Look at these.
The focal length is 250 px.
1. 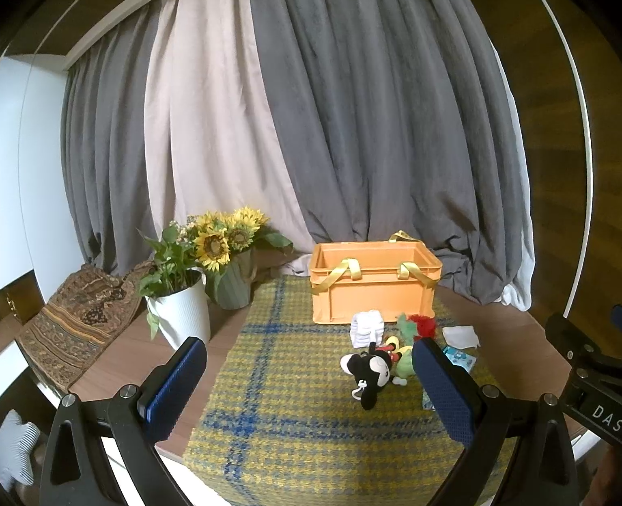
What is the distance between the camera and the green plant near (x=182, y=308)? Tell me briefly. About 44.9cm.
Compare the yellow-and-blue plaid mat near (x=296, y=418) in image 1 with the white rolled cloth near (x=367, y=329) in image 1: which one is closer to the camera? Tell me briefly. The yellow-and-blue plaid mat is the nearer one.
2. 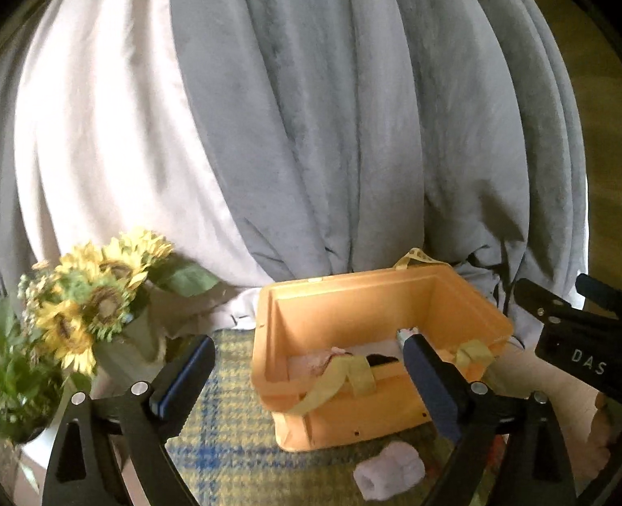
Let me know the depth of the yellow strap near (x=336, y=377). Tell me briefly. 18.7cm from the camera.
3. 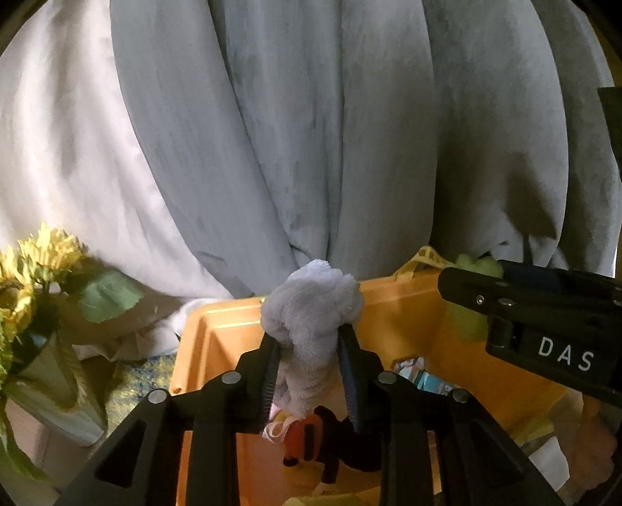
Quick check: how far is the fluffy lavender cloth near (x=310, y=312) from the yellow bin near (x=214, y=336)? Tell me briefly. About 14.3cm.
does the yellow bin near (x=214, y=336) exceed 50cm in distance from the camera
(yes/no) No.
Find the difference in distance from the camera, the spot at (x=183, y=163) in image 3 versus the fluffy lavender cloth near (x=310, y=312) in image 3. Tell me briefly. My estimate is 9.7cm.
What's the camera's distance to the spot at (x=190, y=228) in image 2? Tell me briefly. Maybe 38.6cm.
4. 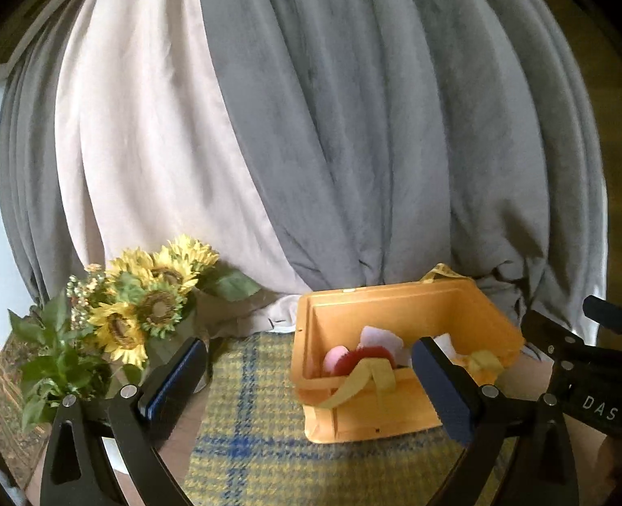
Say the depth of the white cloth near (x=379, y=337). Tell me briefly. 35.7cm, roughly.
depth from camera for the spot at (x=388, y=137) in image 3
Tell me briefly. That's 20.1cm.
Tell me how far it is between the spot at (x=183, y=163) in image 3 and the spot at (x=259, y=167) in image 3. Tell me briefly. Roughly 7.4cm.
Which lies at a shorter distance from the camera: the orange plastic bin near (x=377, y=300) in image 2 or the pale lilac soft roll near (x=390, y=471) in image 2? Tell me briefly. Pretty sure it's the pale lilac soft roll.
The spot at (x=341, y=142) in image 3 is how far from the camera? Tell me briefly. I'd say 22.6cm.
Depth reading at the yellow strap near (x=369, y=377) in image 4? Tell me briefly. I'd say 21.6cm.
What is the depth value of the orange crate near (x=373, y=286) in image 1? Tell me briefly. About 51.9cm.
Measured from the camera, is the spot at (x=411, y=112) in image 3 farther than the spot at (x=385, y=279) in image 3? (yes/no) No.
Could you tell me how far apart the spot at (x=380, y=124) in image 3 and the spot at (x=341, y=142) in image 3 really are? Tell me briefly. Approximately 4.5cm.
